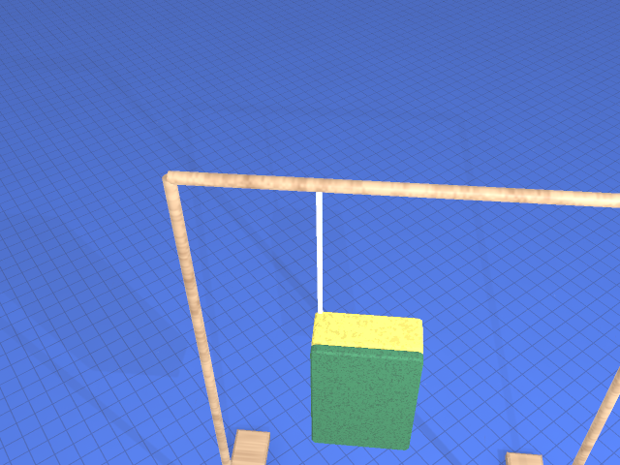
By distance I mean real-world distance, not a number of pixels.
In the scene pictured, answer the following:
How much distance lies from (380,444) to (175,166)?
0.61 m

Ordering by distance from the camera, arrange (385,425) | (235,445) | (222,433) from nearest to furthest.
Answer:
(385,425) → (222,433) → (235,445)

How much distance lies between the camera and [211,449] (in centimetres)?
60.9

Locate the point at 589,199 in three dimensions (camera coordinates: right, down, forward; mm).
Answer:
(122, -15, 295)

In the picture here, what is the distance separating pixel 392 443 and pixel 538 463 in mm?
244

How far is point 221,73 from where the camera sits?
1105mm

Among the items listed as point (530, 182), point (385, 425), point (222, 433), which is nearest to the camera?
point (385, 425)

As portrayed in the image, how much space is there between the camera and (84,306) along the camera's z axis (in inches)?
29.04

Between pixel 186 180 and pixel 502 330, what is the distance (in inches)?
19.09

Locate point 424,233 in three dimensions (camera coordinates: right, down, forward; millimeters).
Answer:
(138, 2, 813)

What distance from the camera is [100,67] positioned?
1.13 metres

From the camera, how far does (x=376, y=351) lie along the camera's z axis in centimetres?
34.8

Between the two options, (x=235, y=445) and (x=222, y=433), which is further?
(x=235, y=445)

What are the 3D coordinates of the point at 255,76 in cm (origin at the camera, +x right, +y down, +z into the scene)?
(-8.9, -25.3, 109.6)

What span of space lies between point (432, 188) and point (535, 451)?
397mm

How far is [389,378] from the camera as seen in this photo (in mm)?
357

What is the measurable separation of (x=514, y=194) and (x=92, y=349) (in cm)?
52.4

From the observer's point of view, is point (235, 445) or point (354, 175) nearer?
point (235, 445)

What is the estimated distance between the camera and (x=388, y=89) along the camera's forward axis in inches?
41.65

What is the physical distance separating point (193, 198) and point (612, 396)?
0.60 metres

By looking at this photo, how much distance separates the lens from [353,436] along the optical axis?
0.40 metres

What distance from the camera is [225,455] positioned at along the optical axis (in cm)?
48.0
